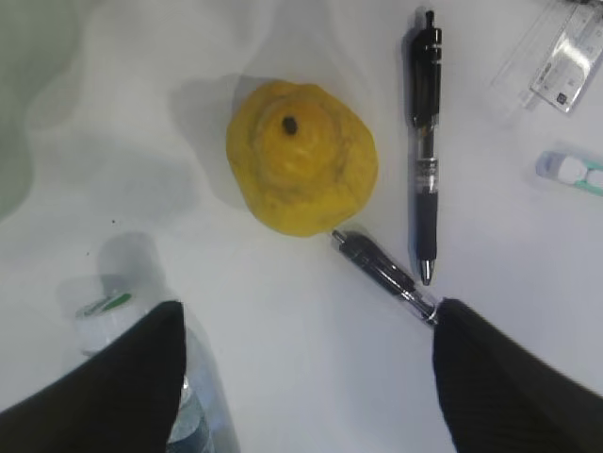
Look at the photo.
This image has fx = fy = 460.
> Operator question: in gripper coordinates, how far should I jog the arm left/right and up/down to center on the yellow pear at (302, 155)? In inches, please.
0.1 in left and 1.2 in up
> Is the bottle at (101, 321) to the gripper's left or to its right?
left
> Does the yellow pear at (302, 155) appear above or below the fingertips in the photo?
above
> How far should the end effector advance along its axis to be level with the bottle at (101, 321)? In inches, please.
3.2 in
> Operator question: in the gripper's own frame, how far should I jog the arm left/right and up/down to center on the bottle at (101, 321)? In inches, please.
3.8 in left and 2.0 in down
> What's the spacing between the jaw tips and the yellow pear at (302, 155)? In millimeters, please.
72 mm
